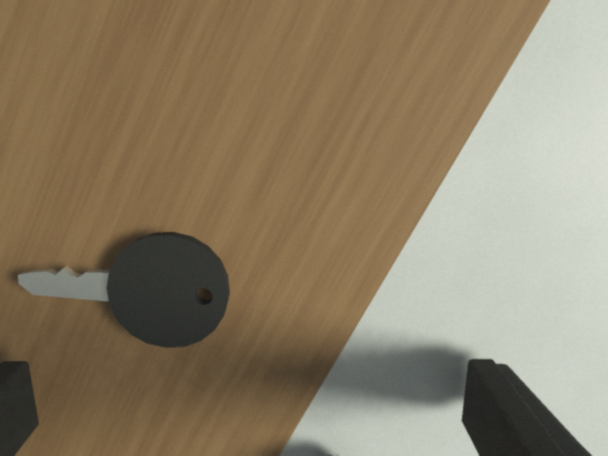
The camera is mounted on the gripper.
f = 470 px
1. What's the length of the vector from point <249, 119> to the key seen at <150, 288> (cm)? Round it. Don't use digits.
Four centimetres.
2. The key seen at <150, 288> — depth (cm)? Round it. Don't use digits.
Ten centimetres.
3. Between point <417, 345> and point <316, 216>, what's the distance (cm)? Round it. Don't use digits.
Four centimetres.
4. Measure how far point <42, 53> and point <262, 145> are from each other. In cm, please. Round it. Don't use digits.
Five centimetres.
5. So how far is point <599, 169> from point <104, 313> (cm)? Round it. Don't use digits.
Eleven centimetres.
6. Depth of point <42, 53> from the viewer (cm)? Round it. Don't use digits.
Nine centimetres.
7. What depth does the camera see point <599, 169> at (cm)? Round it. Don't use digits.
Ten centimetres.
